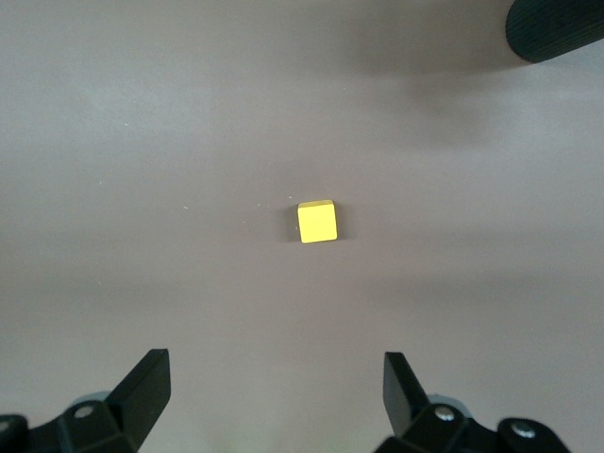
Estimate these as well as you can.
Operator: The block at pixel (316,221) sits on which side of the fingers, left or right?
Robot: right
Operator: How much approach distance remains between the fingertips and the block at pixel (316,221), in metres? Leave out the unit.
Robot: 0.320
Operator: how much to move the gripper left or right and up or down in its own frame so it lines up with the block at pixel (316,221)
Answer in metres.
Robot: 0.030 right, then 0.032 up
